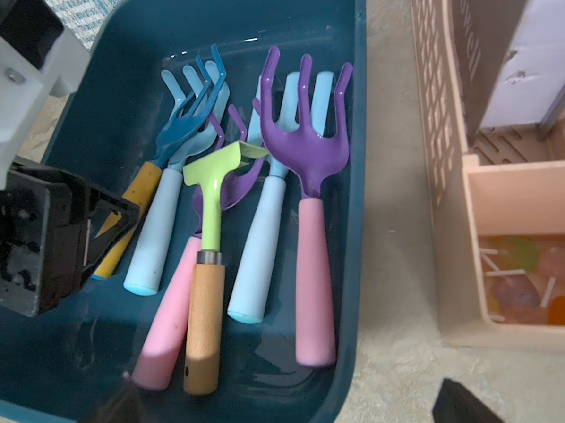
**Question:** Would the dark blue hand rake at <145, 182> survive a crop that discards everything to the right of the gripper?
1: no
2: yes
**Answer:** 2

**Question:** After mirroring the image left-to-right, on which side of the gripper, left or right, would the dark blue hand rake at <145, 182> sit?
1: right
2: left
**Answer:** 1

